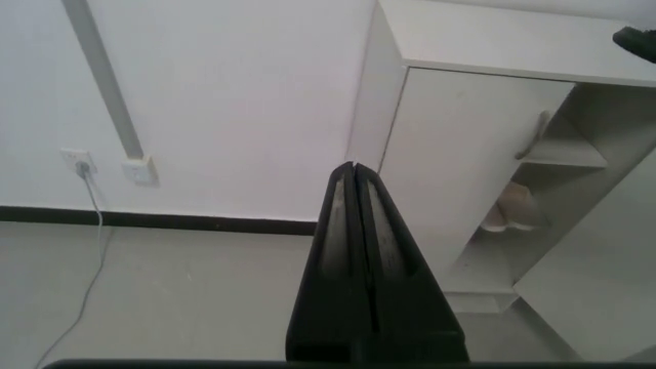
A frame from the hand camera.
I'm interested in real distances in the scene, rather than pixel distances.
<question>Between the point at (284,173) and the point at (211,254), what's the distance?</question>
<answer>14.5 inches</answer>
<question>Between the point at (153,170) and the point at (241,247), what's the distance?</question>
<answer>14.0 inches</answer>
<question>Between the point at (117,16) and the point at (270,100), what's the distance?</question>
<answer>13.1 inches</answer>
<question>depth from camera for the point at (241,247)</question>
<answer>42.9 inches</answer>
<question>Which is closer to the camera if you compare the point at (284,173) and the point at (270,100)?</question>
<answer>the point at (270,100)</answer>
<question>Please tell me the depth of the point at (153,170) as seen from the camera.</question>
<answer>36.3 inches</answer>
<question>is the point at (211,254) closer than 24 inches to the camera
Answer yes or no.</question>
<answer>no</answer>
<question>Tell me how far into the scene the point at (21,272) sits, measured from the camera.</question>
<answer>38.2 inches</answer>
